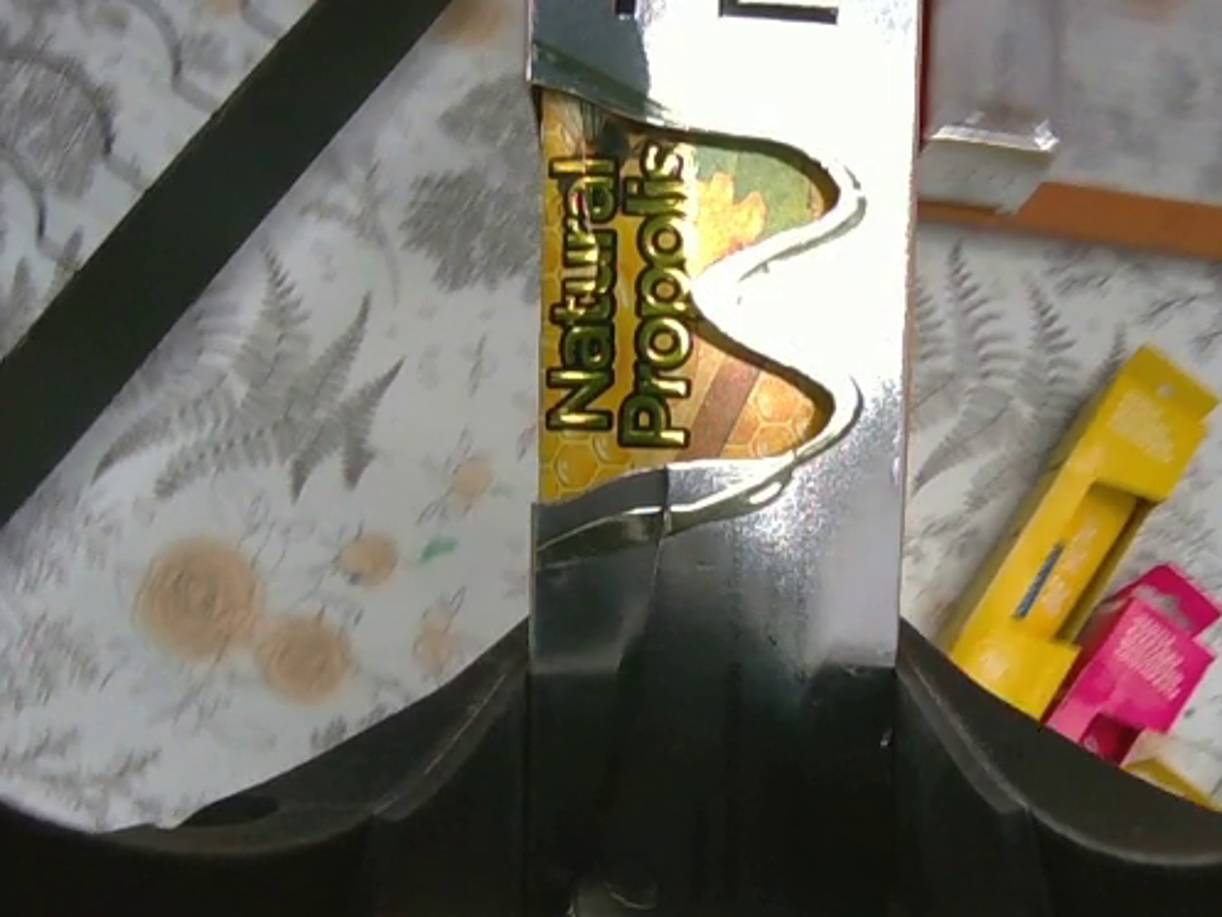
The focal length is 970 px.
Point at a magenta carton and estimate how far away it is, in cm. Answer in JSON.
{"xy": [1142, 667], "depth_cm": 32.0}
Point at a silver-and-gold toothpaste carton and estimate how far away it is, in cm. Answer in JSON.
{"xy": [726, 55], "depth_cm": 11.2}
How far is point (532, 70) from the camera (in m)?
0.112
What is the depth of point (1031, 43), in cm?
31.7
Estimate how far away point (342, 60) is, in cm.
31.1
